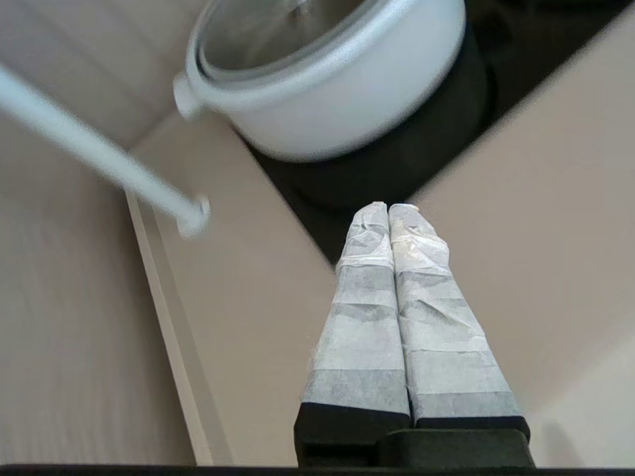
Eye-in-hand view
The pot at pixel x=352, y=98 is how far from the camera? Give it in centimetres. Answer: 42.0 centimeters.
The surface at x=591, y=271 is how far from the camera? Give it in centimetres. Answer: 31.1 centimeters.
The surface at x=475, y=243 is how far from the camera? Give it in centimetres. Answer: 37.0 centimeters.
The surface at x=393, y=153 is how far from the camera? Give it in centimetres. Answer: 45.7 centimeters.
The surface at x=211, y=36 is how far from the camera? Give it in centimetres. Answer: 57.8 centimeters.
The surface at x=253, y=135 is how far from the camera? Give it in centimetres. Answer: 49.9 centimeters.
